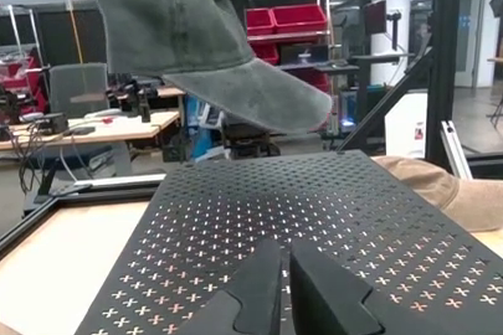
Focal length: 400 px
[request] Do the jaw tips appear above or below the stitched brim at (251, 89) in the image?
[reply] Below
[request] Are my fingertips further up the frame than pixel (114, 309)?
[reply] Yes
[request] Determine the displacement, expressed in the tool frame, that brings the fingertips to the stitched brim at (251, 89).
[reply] 0.4 inches left, 0.9 inches up and 9.2 inches forward
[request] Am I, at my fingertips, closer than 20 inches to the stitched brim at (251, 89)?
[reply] Yes
